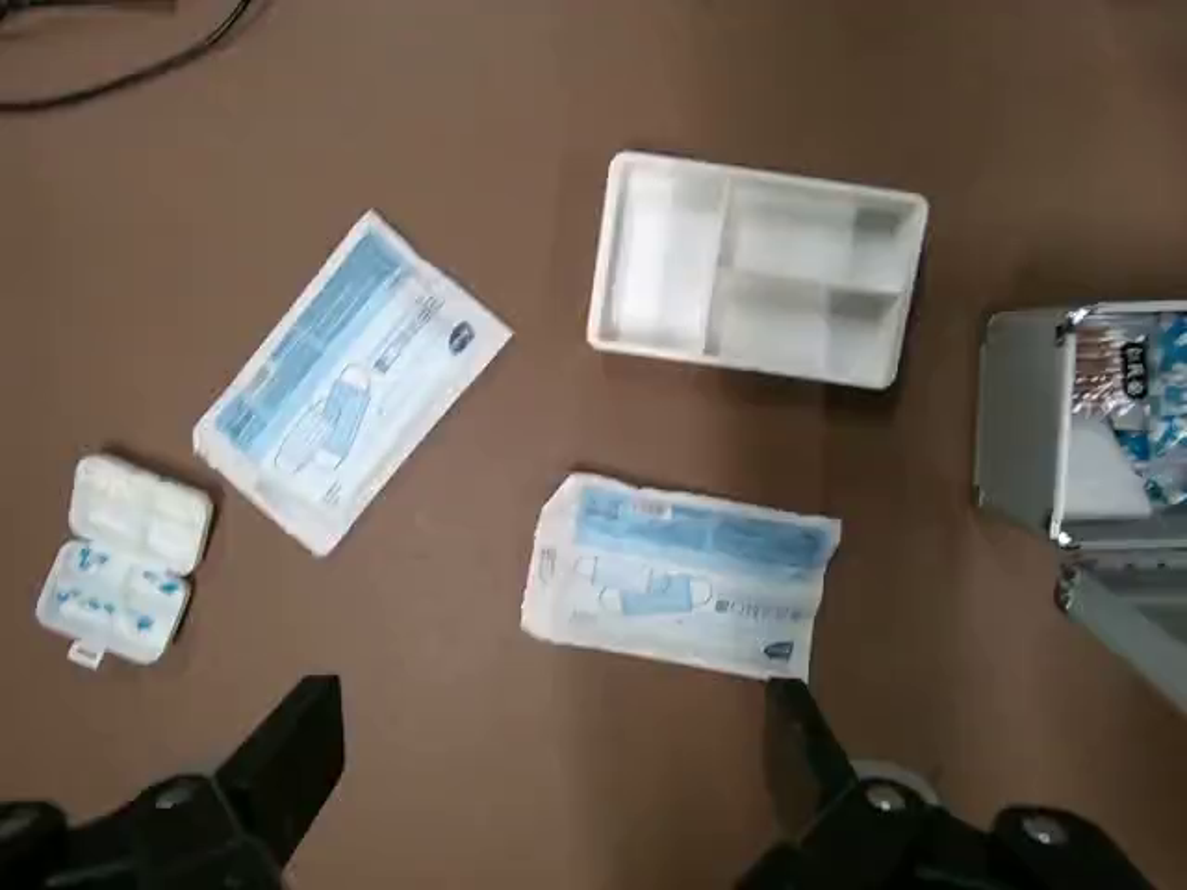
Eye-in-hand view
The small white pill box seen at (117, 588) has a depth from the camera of sixty centimetres.
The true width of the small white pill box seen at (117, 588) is eleven centimetres.
